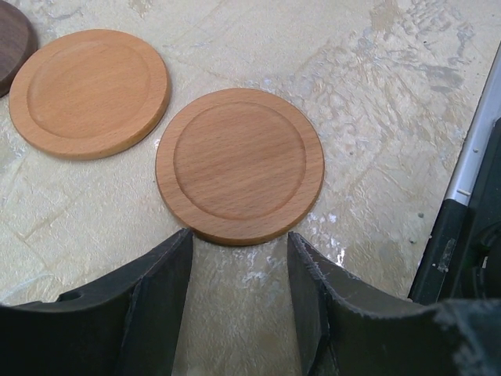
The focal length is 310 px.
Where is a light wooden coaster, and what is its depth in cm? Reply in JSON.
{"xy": [240, 154], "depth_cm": 16.5}
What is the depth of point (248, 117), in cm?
17.3
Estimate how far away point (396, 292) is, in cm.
14.6
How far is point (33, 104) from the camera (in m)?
0.171
